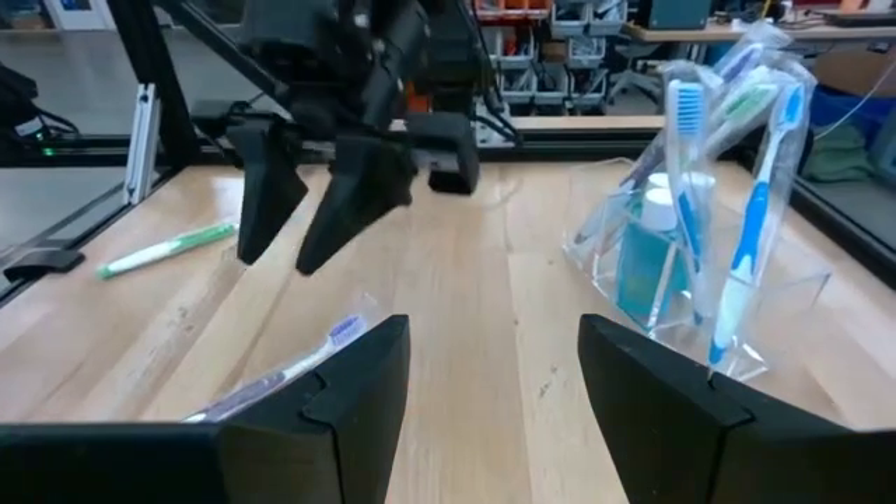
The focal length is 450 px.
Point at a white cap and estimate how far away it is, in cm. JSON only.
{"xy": [658, 209], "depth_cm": 29.6}
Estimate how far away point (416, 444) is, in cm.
25.8
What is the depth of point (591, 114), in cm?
217.7
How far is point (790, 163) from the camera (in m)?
0.229
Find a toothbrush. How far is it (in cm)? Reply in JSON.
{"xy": [788, 109], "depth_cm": 23.7}
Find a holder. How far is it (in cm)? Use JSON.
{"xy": [646, 289], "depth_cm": 32.1}
